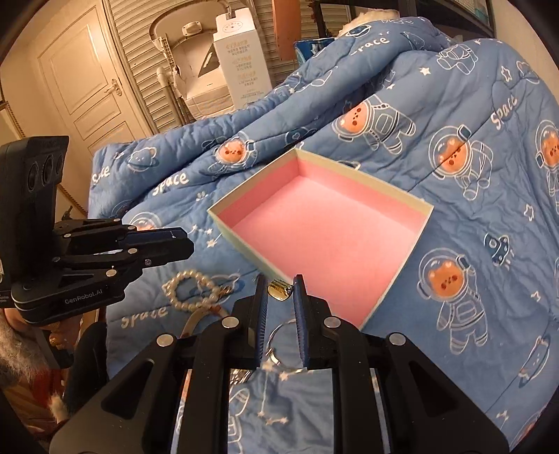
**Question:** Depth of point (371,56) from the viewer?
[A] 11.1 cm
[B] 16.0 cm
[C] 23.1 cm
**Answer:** [C] 23.1 cm

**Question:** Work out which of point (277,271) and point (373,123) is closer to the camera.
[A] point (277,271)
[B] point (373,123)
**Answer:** [A] point (277,271)

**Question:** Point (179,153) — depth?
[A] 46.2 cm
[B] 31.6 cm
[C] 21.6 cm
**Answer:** [B] 31.6 cm

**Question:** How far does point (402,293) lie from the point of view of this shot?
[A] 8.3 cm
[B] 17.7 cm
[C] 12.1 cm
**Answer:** [B] 17.7 cm

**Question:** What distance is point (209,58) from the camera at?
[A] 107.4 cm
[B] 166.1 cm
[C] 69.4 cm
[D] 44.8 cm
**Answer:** [D] 44.8 cm

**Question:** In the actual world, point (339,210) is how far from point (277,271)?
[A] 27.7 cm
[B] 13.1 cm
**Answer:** [B] 13.1 cm

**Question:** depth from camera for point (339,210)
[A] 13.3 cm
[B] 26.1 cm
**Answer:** [B] 26.1 cm

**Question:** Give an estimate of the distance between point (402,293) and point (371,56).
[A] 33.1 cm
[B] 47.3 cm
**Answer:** [A] 33.1 cm

